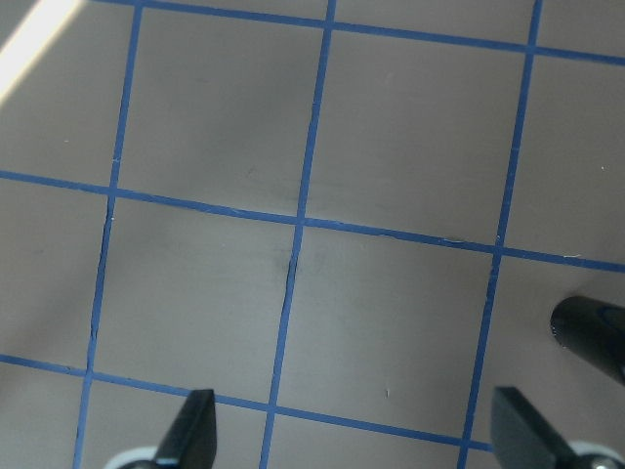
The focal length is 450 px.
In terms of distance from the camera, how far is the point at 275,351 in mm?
562

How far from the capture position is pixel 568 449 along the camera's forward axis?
0.112 meters

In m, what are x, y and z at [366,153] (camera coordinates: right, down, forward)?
(0.060, -0.097, 0.547)

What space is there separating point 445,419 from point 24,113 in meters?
0.653

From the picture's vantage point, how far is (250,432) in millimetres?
567

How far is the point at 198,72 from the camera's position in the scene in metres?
0.558

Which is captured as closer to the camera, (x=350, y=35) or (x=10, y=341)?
(x=350, y=35)

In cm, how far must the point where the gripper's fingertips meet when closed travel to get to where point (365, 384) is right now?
41.7

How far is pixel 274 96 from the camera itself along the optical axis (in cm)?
55.2

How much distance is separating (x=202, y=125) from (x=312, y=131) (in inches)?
5.41

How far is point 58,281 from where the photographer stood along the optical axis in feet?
1.899

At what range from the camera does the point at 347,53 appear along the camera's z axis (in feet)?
1.787

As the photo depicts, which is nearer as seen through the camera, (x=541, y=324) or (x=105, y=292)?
(x=541, y=324)

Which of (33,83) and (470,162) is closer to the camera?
(470,162)

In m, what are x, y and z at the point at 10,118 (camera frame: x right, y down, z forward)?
(-0.393, -0.147, 0.576)

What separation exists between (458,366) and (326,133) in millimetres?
325

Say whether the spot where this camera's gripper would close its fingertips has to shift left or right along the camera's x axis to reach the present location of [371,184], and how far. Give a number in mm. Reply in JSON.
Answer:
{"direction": "right", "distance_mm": 55}

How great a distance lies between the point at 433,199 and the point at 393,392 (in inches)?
9.43

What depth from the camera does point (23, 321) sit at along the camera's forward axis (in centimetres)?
58.4

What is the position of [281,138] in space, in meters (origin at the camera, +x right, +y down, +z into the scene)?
(-0.043, -0.117, 0.553)

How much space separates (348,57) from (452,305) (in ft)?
1.066

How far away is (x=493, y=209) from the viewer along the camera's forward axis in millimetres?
538

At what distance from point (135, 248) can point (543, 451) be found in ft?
1.776

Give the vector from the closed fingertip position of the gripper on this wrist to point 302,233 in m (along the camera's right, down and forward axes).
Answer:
(-0.030, -0.059, 0.394)

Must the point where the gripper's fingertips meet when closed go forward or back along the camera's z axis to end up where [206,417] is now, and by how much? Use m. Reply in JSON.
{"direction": "back", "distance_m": 0.026}
